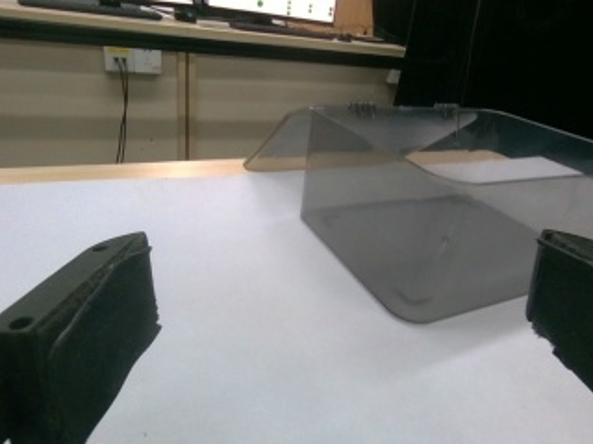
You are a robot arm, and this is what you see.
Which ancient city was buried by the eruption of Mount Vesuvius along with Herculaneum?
Pompeii
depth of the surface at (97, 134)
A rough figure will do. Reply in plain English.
That's 1.3 metres.
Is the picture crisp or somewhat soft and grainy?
Somewhat soft and grainy
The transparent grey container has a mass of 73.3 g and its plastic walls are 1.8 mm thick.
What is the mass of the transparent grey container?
The transparent grey container has a mass of 73.3 g.
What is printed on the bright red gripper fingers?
The gripper fingers are black, not red.
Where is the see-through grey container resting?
It is resting on the white surface of the table, between the two gripper fingers.
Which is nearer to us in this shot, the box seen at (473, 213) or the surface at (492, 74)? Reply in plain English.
It looks like the box seen at (473, 213) is nearer.
